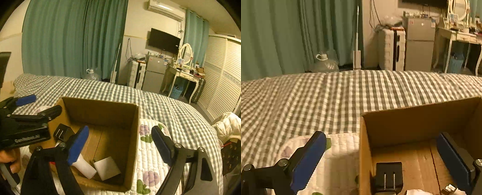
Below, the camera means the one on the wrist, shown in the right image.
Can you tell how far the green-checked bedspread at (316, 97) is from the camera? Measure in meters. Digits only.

0.392

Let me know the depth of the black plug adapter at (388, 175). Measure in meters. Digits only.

0.173

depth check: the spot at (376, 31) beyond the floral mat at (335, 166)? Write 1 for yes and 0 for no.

1

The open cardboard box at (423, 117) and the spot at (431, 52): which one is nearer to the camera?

open cardboard box at (423, 117)

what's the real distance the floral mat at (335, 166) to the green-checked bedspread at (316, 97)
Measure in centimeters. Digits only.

21.2

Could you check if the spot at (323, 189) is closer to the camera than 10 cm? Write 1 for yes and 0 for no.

0

